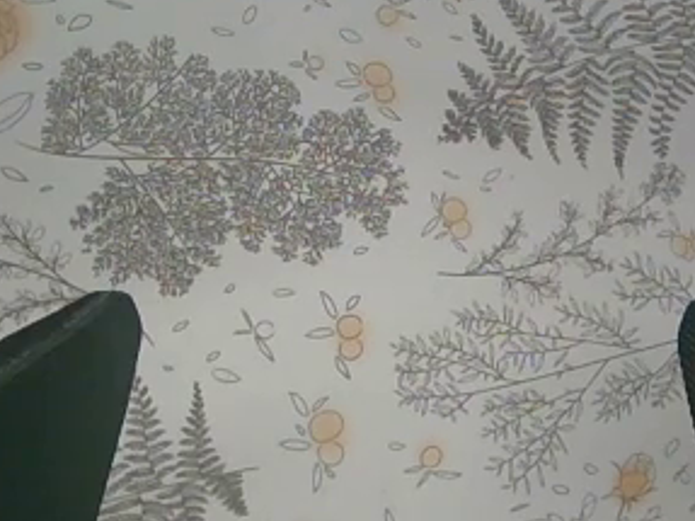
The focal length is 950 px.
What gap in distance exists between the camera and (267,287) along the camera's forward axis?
34.5 centimetres

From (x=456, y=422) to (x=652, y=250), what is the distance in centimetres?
11.2

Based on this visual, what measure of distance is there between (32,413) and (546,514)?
11.59 inches

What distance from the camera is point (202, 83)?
341 mm

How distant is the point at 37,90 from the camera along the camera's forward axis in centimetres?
32.5

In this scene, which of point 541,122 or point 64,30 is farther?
point 541,122

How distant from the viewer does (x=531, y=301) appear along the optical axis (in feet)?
1.232

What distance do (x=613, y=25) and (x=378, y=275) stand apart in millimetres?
150

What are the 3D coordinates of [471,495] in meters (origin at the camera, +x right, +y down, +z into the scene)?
(0.047, 0.089, 0.365)

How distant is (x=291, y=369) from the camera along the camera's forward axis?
34.7 centimetres

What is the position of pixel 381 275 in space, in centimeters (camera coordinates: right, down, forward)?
(1.3, 0.5, 35.8)

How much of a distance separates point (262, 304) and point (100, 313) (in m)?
0.205

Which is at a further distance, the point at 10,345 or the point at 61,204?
the point at 61,204

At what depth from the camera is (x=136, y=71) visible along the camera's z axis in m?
0.335

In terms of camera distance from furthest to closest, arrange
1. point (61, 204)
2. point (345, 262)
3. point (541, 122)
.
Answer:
point (541, 122)
point (345, 262)
point (61, 204)

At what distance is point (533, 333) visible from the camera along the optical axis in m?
0.375

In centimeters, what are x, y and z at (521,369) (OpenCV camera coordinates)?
(6.9, 4.3, 37.3)

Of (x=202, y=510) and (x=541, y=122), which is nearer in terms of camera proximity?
(x=202, y=510)

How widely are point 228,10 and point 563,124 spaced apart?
0.141 m

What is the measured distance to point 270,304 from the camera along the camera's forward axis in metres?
0.345

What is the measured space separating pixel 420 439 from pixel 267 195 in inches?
4.23

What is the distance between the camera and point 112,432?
0.483 ft

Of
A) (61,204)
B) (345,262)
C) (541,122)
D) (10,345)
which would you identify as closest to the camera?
(10,345)
